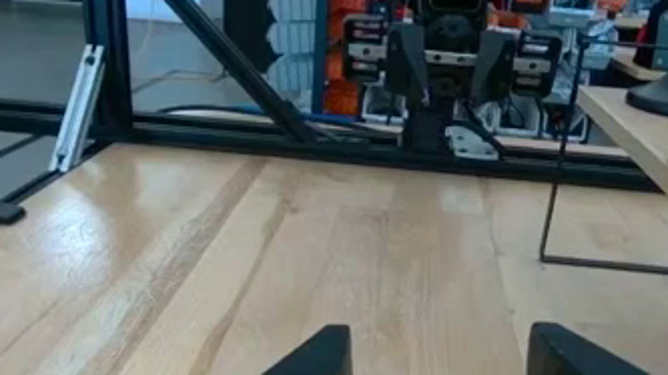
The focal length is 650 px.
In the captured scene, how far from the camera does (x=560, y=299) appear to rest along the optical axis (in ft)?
1.56

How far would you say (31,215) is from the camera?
1.876 ft

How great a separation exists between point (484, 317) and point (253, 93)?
1.360ft

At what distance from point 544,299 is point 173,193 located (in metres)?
0.36

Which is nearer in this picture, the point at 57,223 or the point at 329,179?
the point at 57,223

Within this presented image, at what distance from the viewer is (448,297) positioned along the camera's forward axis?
1.549ft

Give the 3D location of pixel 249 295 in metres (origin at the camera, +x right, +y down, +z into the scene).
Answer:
(-0.059, 0.077, 0.462)

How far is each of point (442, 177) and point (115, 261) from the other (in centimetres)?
37.8

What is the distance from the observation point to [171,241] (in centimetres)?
53.8

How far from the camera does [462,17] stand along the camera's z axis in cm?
54.9

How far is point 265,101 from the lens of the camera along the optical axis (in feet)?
2.48

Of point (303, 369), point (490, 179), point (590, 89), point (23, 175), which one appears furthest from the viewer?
point (23, 175)

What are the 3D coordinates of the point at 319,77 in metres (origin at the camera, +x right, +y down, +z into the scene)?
(-0.053, -0.456, 2.767)

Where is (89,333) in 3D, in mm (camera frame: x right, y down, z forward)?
(-152, 92, 408)

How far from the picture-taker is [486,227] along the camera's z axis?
60.1cm

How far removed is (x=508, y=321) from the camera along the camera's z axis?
17.39 inches

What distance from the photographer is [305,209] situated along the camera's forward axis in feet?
2.04

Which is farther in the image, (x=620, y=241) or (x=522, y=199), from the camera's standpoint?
(x=522, y=199)

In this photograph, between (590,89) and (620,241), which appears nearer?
(590,89)

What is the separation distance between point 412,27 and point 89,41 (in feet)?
1.28

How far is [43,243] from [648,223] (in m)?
0.56

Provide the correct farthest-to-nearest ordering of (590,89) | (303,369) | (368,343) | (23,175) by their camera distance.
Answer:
(23,175)
(590,89)
(368,343)
(303,369)
